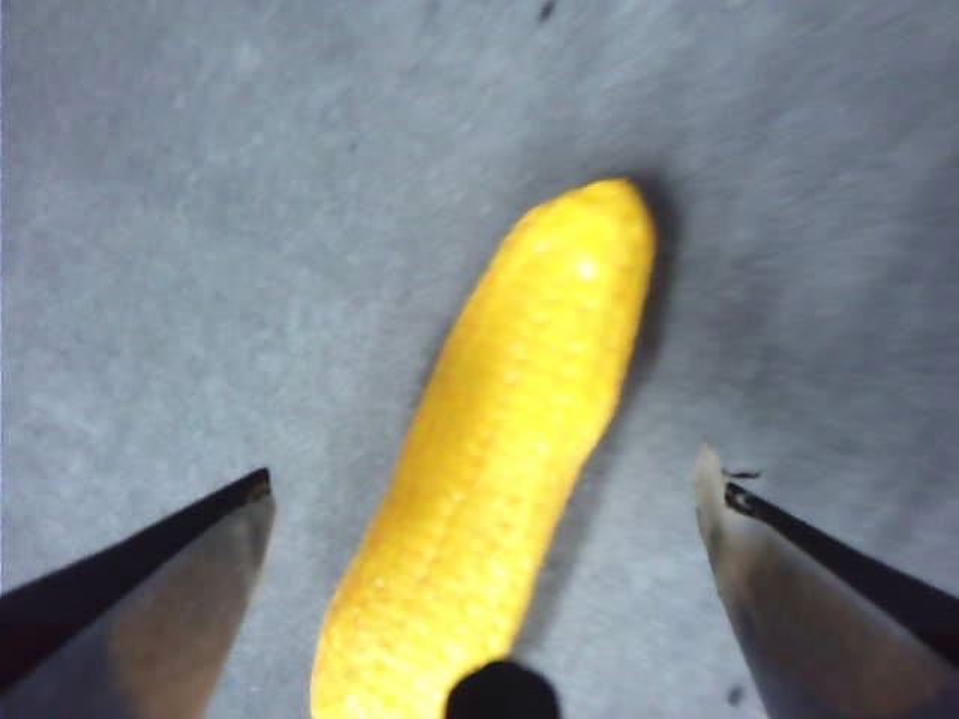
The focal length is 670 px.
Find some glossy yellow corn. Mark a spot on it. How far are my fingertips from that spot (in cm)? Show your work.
Where the fingertips would meet: pixel (490, 487), depth ≈ 13.4 cm
Glossy yellow corn: pixel (430, 599), depth ≈ 13.6 cm
Forward = object depth − fingertip depth = 13.6 − 13.4 = 0.2 cm
Right of the fingertips ≈ -1.2 cm
Down from the fingertips ≈ 2.3 cm
Straight-line distance = √(forward² + right² + down²) = √(0.2² + (-1.2)² + 2.3²) = 2.6 cm
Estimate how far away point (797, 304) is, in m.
0.154
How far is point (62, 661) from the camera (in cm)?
7.3
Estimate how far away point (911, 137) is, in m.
0.148
